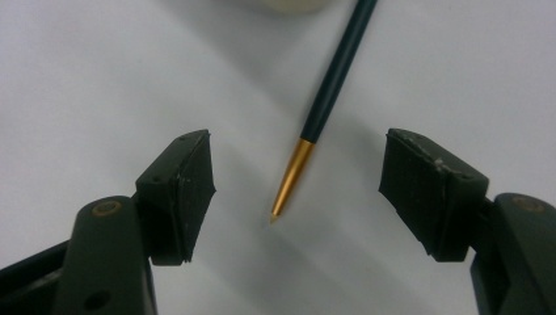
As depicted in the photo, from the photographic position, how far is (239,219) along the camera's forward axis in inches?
5.27

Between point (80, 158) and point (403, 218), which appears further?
point (80, 158)

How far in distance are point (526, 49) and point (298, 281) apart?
131 millimetres

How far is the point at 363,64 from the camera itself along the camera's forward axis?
4.50 inches

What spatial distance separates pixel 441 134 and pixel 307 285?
8.8 cm

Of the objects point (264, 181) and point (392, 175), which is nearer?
point (392, 175)

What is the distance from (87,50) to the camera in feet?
0.44

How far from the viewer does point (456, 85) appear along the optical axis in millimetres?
110

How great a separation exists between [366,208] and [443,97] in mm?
54

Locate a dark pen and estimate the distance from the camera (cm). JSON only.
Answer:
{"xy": [320, 118], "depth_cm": 11.5}

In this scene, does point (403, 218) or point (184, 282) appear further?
point (184, 282)

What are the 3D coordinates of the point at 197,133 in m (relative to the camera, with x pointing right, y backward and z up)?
(-0.028, -0.099, 0.008)

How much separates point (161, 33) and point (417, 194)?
0.397 ft

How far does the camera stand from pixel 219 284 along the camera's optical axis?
0.14 metres

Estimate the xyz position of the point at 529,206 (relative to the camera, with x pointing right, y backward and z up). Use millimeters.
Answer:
(58, -66, -11)

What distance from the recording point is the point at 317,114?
115mm

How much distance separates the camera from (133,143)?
137 mm

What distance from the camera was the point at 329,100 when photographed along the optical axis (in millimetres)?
114
